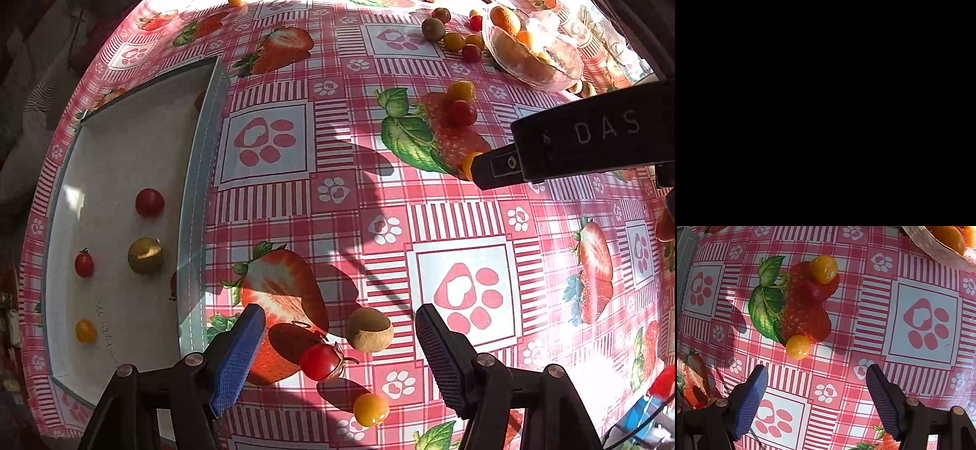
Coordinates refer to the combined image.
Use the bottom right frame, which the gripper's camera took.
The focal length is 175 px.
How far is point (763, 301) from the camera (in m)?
0.164
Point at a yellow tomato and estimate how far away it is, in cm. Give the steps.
Location: (798, 346)
Edge pixels: (785, 346), (810, 348)
Span in pixels = sqrt((810 - 785)**2 + (348 - 346)**2) = 25 px
Physical span ~ 2.1 cm
Distance from the camera = focal length * physical span / span in pixels = 175 * 2.1 / 25 = 14.7 cm
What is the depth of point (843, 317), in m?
0.148
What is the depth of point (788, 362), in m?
0.157
